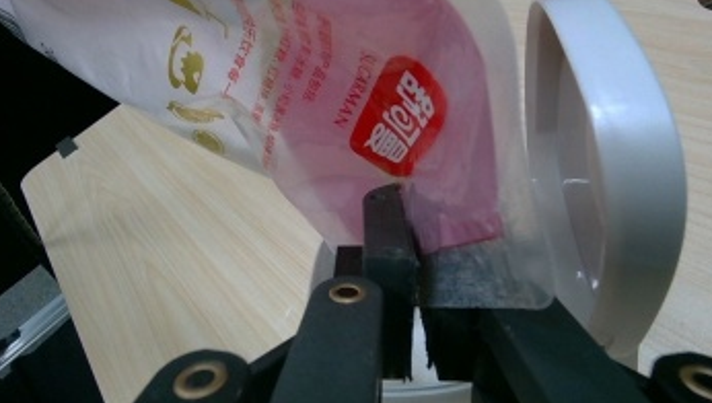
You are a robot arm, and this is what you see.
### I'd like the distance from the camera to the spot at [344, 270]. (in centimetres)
The spot at [344, 270] sits about 8.6 cm away.

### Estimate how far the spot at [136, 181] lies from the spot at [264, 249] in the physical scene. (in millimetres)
About 204 mm, straight-line.

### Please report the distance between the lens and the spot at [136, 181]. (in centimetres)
Depth: 45.4 cm.

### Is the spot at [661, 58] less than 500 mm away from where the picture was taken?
yep

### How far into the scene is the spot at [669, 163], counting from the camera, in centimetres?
6.7 cm or so.

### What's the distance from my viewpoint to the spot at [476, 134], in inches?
Roughly 3.0 in.

